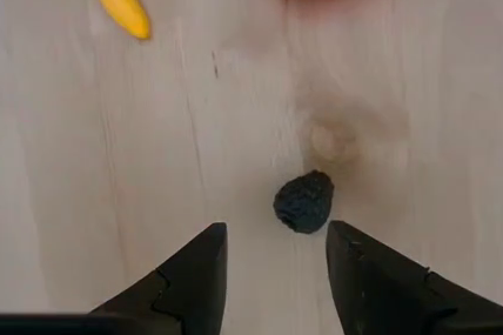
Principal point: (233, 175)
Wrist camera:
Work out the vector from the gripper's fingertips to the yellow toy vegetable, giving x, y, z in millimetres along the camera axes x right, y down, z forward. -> (-53, -86, 60)
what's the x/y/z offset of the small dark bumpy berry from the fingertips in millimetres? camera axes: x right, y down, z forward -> (17, -11, 36)
